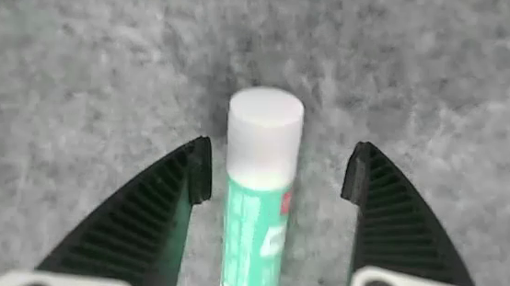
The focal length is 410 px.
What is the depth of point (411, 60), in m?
0.120
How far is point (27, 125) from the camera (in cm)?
12.7
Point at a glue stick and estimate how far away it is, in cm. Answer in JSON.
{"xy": [265, 116], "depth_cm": 10.8}
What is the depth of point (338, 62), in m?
0.120
